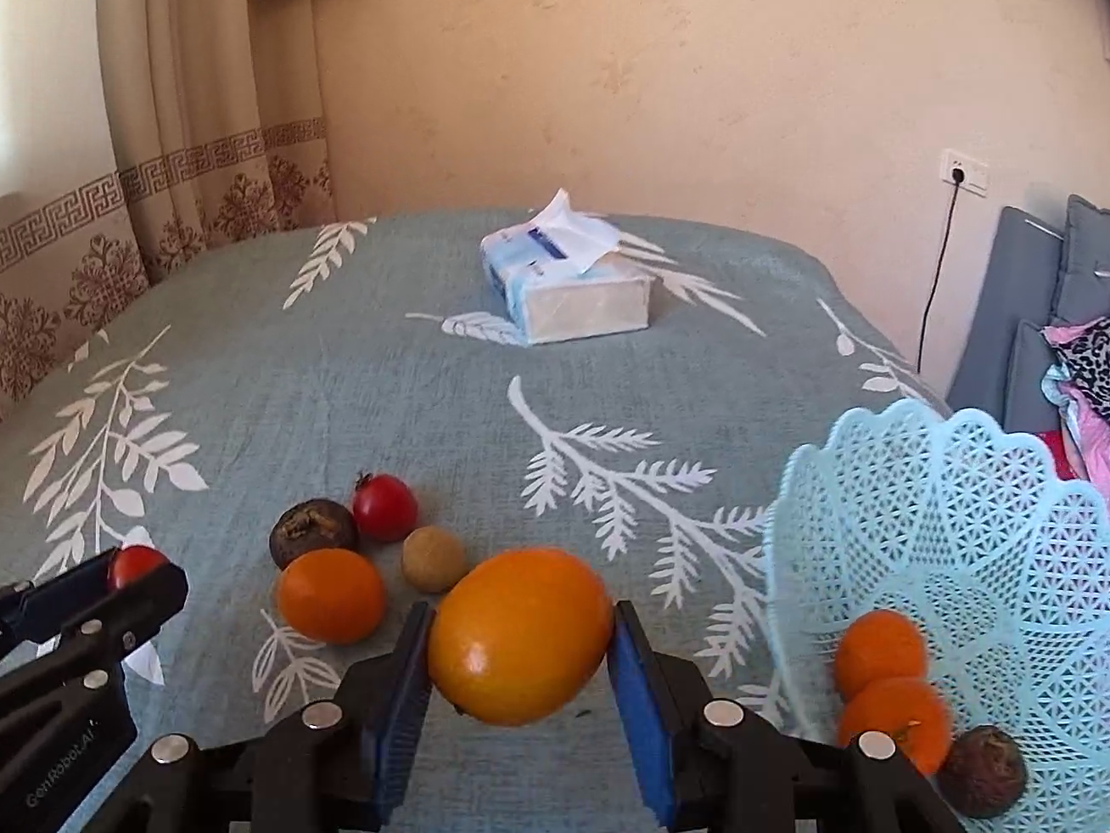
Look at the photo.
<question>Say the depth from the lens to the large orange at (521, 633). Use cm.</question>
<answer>Looks like 9.9 centimeters.</answer>
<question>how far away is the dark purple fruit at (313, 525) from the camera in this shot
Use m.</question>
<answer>Roughly 0.210 meters from the viewpoint.</answer>
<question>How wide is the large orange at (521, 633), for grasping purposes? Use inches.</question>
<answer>It's about 1.6 inches across.</answer>
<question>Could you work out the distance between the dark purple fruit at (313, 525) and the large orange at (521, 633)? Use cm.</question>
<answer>Just about 14.2 centimeters.</answer>
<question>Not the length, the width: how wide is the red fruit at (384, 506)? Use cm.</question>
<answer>Best guess: 3.0 centimeters.</answer>
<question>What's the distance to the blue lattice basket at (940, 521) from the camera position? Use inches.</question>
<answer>About 7.7 inches from the camera.</answer>
